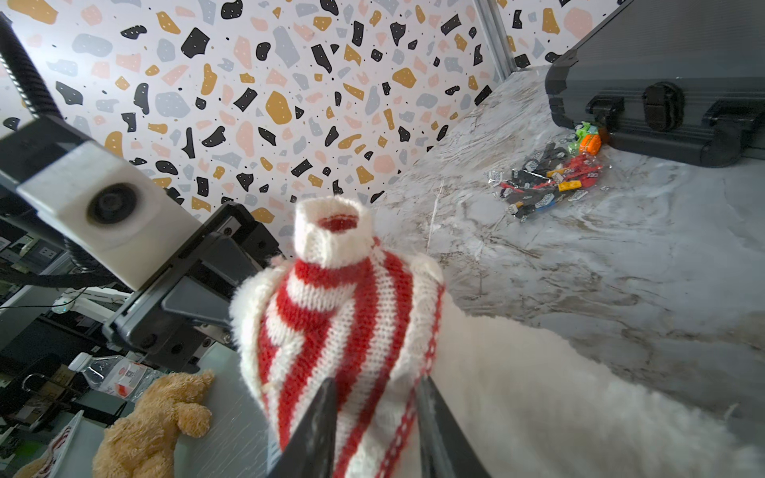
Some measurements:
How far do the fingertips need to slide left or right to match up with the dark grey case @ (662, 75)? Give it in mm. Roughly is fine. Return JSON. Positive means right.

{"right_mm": 300}

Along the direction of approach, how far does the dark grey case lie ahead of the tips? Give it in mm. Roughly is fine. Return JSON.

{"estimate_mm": 254}

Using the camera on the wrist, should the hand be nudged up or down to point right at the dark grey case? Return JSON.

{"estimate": "up"}

